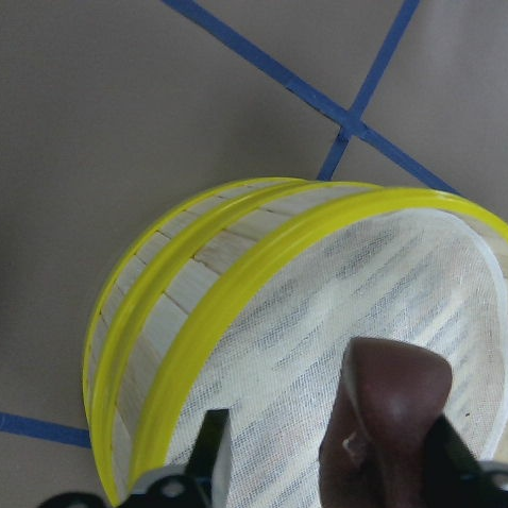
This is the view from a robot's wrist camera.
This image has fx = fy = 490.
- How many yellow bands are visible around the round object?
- Three yellow bands.
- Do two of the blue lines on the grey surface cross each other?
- Yes, they do.
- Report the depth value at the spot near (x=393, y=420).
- 140 mm
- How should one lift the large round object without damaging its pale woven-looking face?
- Hold it by the rim and avoid pressing on the face.
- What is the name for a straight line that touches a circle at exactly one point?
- A tangent.
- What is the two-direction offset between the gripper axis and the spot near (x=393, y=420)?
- Right by 19 mm and up by 13 mm
